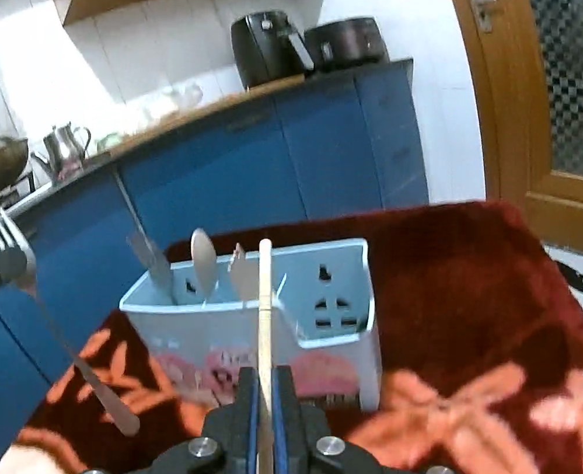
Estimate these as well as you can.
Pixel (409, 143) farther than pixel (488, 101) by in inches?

Depth-wise, pixel (409, 143) exceeds pixel (488, 101) by 10.2 inches.

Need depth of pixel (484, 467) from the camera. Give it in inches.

Seen from the camera, pixel (484, 467) lies at a depth of 6.5 inches.

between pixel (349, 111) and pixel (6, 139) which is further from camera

Checking pixel (349, 111) against pixel (6, 139), the farther from the camera turns out to be pixel (349, 111).

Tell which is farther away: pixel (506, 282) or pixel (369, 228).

Between pixel (506, 282) and pixel (369, 228), the one lying at greater depth is pixel (369, 228).

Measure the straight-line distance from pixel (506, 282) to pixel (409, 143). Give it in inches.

Going straight from pixel (506, 282) to pixel (409, 143) covers 49.6 inches.

